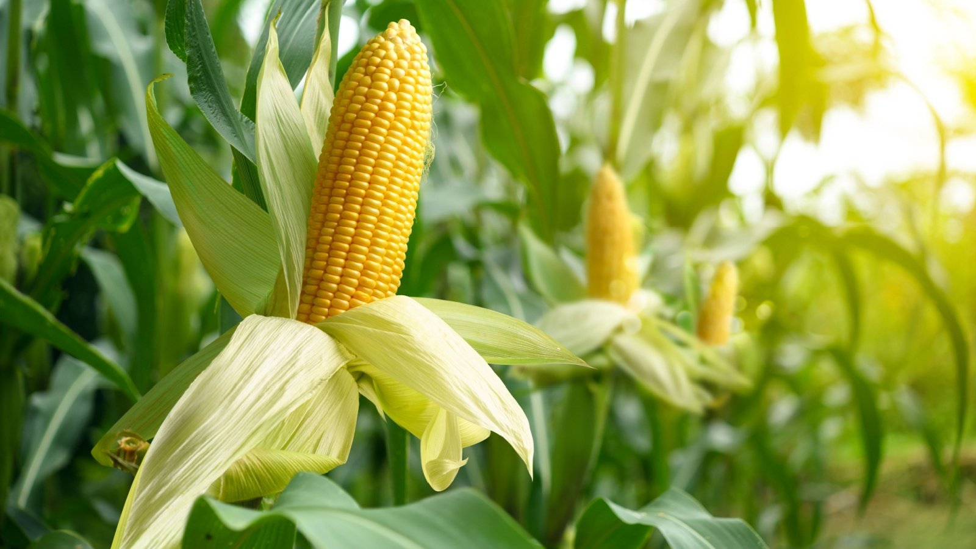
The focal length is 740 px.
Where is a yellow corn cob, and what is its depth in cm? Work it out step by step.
Pixel: (368, 175)
Opposite edges: (336, 313), (403, 19)
Size in pixels = √((403 - 336)² + (313 - 19)²) = 302 px
True size ≈ 16.8 cm
Depth = focal length · true size / size in pixels = 740 · 16.8 / 302 = 41.2 cm
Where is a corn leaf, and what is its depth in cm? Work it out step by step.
Pixel: (359, 524)
Opposite edges: (193, 518), (538, 544)
Size in pixels = √((538 - 193)² + (544 - 518)²) = 346 px
True size ≈ 16.0 cm
Depth = focal length · true size / size in pixels = 740 · 16.0 / 346 = 34.2 cm
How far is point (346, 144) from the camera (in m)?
0.406
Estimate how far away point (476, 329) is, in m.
0.410
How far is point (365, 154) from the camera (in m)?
0.405
